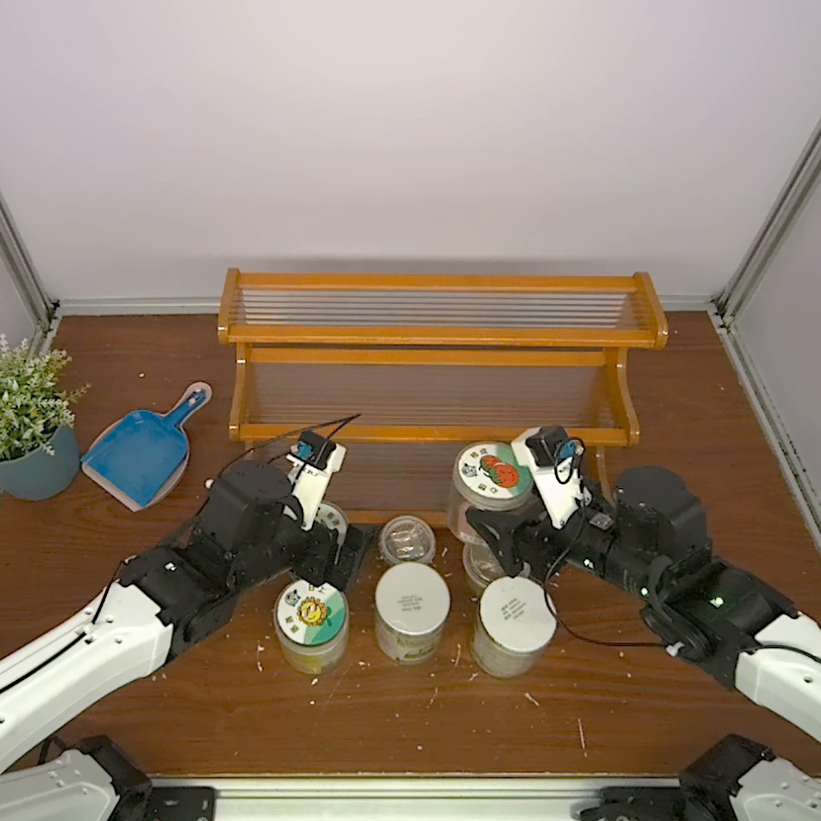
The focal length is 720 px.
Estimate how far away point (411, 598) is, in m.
0.807
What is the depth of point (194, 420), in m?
1.068
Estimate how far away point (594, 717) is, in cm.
82.0
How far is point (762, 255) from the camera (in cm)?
115.1
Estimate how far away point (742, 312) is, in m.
1.248
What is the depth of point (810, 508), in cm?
104.3
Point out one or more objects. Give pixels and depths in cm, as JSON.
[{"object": "small clear tub red contents", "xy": [405, 538], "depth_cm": 89.4}, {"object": "artificial green plant", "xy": [10, 405], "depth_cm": 89.0}, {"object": "teal plant pot", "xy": [43, 473], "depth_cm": 91.5}, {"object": "wooden three-tier shelf", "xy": [367, 364], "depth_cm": 95.9}, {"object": "blue plastic dustpan", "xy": [139, 456], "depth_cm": 104.8}]
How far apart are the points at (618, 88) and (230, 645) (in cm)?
88.4
